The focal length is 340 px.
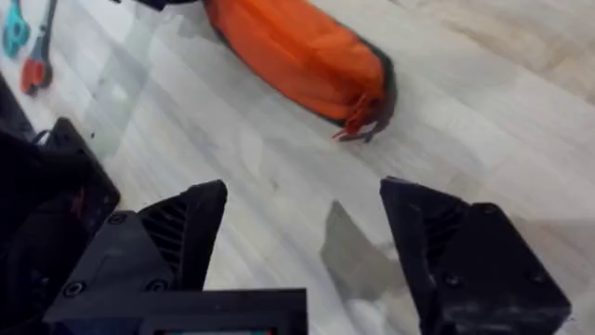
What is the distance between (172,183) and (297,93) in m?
0.217

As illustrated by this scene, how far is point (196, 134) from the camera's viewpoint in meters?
0.414

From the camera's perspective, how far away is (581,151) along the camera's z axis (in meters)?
0.242

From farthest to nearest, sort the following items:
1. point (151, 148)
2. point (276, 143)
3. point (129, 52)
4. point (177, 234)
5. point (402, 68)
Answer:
point (129, 52) > point (151, 148) > point (276, 143) > point (402, 68) > point (177, 234)

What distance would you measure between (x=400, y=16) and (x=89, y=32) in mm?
496

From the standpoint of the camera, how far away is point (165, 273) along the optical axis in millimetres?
116

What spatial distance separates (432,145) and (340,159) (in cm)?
8.3

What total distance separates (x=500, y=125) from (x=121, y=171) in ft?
1.499

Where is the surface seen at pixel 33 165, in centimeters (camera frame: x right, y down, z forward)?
(-33.5, 0.3, 42.5)

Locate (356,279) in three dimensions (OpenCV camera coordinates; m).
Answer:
(0.049, 0.105, 0.305)

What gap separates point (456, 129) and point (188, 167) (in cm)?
30.0

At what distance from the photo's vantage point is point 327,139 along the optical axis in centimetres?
33.3

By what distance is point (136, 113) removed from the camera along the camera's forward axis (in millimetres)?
471

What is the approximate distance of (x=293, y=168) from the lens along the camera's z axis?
34.7 centimetres

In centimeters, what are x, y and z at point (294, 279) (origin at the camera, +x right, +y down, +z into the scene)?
(-0.7, 11.5, 33.3)

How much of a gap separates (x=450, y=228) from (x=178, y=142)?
0.366 meters

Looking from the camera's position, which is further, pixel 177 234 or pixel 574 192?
pixel 574 192

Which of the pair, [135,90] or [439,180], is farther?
[135,90]

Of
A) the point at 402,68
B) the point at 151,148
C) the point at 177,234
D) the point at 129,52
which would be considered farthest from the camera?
the point at 129,52

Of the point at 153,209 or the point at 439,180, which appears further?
the point at 439,180

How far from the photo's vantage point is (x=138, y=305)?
0.326 feet

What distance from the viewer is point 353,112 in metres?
0.274

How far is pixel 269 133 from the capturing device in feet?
1.201
